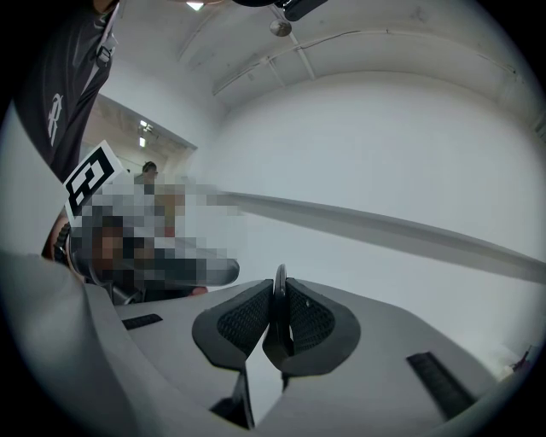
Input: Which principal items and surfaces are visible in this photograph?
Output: Gripper jaws, a marker card, people, white walls and a ceiling
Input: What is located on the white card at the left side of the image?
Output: A black square marker pattern
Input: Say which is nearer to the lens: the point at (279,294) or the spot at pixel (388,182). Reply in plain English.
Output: It's the point at (279,294).
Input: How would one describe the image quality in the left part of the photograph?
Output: Partly obscured by pixelation
